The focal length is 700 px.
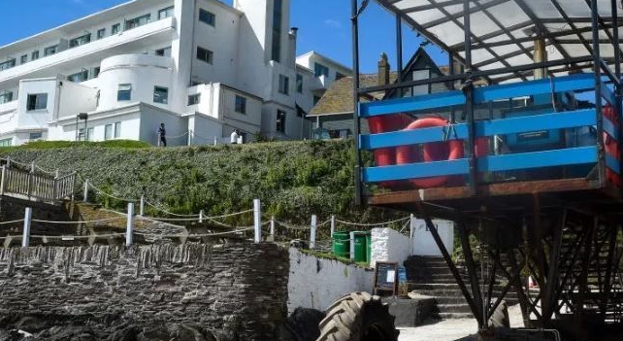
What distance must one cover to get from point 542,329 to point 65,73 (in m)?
55.9

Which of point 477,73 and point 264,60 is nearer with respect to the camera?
point 477,73

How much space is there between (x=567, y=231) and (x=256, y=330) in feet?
25.4

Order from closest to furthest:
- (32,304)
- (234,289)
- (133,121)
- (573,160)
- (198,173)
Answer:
(573,160) → (234,289) → (32,304) → (198,173) → (133,121)

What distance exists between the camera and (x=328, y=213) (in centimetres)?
2828

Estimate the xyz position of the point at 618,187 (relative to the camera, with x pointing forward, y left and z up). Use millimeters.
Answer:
(5517, -2466, -132)

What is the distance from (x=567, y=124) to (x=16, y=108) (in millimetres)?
58725

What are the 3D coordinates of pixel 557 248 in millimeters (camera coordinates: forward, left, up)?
(5514, -1973, -622)

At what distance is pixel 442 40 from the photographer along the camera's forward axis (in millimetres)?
8419

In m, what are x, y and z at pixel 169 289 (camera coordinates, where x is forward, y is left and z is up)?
(14.53, 2.95, -2.48)

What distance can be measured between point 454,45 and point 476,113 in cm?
202

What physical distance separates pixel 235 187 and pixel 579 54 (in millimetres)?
23599

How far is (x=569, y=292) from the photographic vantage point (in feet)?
23.3

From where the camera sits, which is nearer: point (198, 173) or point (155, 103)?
point (198, 173)

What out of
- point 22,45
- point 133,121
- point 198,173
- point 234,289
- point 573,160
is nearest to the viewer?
point 573,160

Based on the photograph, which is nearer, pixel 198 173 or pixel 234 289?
pixel 234 289

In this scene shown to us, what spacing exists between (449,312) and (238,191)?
15969 millimetres

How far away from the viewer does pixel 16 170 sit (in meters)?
26.2

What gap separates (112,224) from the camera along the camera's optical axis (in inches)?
994

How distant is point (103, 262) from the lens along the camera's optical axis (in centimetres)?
1550

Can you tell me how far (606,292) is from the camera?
746 cm

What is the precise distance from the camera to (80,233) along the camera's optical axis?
24.6 meters

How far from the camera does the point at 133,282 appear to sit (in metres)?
15.0
